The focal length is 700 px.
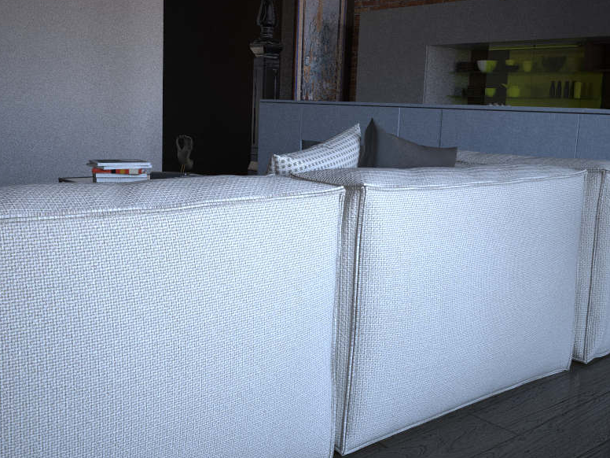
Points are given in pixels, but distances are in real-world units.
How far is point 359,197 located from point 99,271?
0.64 m

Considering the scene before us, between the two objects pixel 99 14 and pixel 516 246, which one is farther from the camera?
pixel 99 14

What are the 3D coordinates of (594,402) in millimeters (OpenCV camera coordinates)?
(834, 499, 2055)

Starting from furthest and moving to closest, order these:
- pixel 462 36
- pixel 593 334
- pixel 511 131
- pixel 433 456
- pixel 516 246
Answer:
pixel 462 36, pixel 511 131, pixel 593 334, pixel 516 246, pixel 433 456

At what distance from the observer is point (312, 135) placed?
15.4 ft

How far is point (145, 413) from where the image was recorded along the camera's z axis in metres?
1.21

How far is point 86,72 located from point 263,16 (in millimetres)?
2044

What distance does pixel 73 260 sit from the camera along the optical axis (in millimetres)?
1123

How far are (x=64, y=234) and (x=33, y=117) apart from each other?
549 centimetres

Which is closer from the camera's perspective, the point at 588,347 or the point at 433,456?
the point at 433,456

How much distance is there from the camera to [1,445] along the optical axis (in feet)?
3.47

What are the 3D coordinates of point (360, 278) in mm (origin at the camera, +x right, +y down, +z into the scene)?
(126, 114, 1598)

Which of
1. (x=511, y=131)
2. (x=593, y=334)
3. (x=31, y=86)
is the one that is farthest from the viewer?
(x=31, y=86)

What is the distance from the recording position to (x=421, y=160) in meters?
2.12

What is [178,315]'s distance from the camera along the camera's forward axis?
1.24 m

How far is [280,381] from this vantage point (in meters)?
1.43

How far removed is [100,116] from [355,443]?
550 centimetres

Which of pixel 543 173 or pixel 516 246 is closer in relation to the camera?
pixel 516 246

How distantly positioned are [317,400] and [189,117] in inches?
324

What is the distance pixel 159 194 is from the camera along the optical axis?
1.29 metres

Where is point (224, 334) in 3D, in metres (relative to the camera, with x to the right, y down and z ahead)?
(-0.15, 0.20, 1.31)

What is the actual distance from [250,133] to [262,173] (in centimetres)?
332

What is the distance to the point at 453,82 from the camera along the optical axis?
713cm
